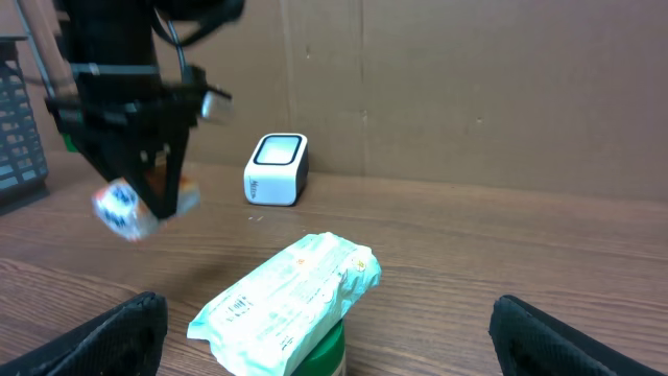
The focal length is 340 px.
- Give the lateral move that would center the gripper on the tissue packet at column 265, row 322.
- 35 mm left
- If the end effector travels 100 mm straight along where it's pointed, does it stop short of the tissue packet at column 265, row 322?
- no
- Would you say the end effector should go up or down, in its camera view, to point directly at the tissue packet at column 265, row 322?
- down
